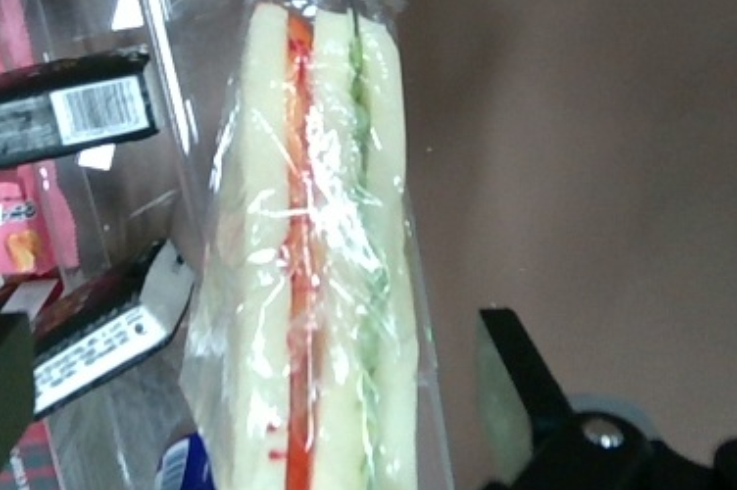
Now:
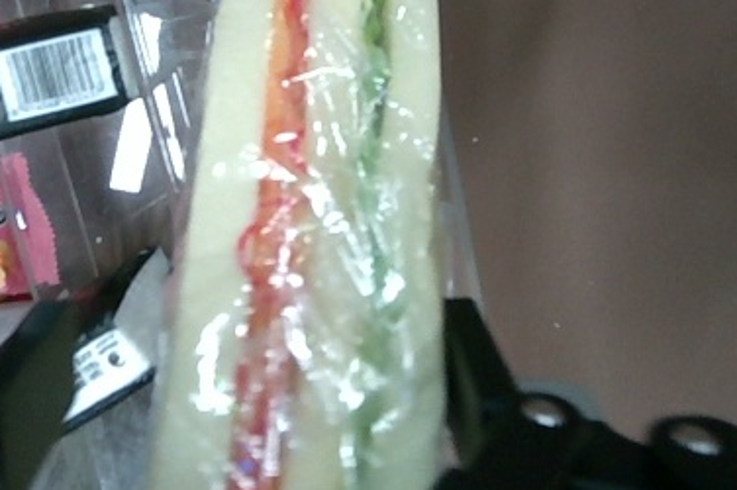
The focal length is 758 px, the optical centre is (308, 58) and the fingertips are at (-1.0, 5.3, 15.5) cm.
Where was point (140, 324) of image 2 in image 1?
[158, 301]
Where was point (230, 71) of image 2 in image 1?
[257, 127]
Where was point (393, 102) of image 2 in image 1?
[372, 145]
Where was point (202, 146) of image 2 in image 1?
[239, 181]
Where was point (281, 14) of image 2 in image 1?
[290, 82]
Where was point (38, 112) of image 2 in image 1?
[86, 138]
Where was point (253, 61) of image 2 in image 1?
[273, 119]
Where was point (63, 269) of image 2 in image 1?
[81, 254]
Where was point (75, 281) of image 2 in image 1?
[92, 264]
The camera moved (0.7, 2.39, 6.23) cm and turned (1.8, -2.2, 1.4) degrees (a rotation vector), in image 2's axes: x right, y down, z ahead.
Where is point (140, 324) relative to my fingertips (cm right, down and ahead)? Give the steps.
Match in image 1: (158, 301)
Lens distortion: small
Corrected for the turn = (158, 301) rotated by (-1.8, 2.2, -1.4) degrees = (193, 329)
Disparity in x = 193 − 140 = 53 px
Pixels from centre = 193 − 308 = -115 px
Depth = (focal length × move right − pixels from centre × move ahead) ÷ disparity = (758 × 0.7 − (-115) × 6.23) ÷ 53 = (530.6 − (-716.45)) ÷ 53 = 1247.05 ÷ 53 = 23.5 cm
Right of the camera = (x − centre x) × depth ÷ focal length = (140 − 308) × 23.5 ÷ 758 = -5.2 cm
Down from the camera = (y − centre y) × depth ÷ focal length = (324 − 58) × 23.5 ÷ 758 = 8.2 cm
From the fingertips = (right, down, depth) − fingertips = (-5.2, 8.2, 23.5) − (-1.0, 5.3, 15.5) = (-4.2, 2.9, 8.0) cm
Is that point where the fingertips would close? no
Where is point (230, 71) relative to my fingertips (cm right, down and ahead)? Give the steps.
Match in image 1: (257, 127)
Lens distortion: small
Corrected for the turn = (257, 127) rotated by (-1.8, 2.2, -1.4) degrees = (288, 152)
Disparity in y = 152 − 71 = 81 px
Pixels from centre = 152 − 58 = 94 px
Depth = (focal length × move down − pixels from centre × move ahead) ÷ disparity = (758 × 2.39 − 94 × 6.23) ÷ 81 = (1811.62 − 585.62) ÷ 81 = 1226 ÷ 81 = 15.1 cm
Right of the camera = (x − centre x) × depth ÷ focal length = (230 − 308) × 15.1 ÷ 758 = -1.6 cm
Down from the camera = (y − centre y) × depth ÷ focal length = (71 − 58) × 15.1 ÷ 758 = 0.3 cm
From the fingertips = (right, down, depth) − fingertips = (-1.6, 0.3, 15.1) − (-1.0, 5.3, 15.5) = (-0.6, -5.0, -0.4) cm
Is that point where the fingertips would close? no
